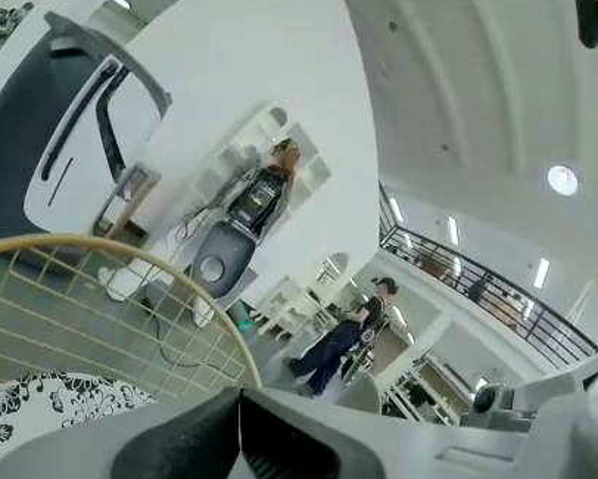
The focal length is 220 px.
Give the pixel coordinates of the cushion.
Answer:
[12,417]

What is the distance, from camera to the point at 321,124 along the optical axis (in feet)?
7.573

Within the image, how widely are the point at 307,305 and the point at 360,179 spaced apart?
165.1 cm

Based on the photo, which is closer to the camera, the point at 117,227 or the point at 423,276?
the point at 117,227

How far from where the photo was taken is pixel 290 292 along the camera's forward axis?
2575 millimetres

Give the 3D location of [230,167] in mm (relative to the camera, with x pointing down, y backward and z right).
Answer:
(-641, -1861, -563)

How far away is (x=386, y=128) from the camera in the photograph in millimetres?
6141

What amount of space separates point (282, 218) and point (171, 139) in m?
1.309

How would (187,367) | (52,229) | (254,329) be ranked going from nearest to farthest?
1. (52,229)
2. (187,367)
3. (254,329)

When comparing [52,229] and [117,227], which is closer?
[52,229]

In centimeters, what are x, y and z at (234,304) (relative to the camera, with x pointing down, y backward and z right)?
(65.8, -213.2, -63.9)

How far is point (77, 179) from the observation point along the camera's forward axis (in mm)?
613

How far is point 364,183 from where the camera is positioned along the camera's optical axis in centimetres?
286.0

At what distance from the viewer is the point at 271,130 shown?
6.471 ft

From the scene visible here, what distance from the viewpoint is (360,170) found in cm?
275.6

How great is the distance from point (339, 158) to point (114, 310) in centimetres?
253.1

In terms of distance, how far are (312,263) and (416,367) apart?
122.16 inches

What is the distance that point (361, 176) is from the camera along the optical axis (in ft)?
9.159
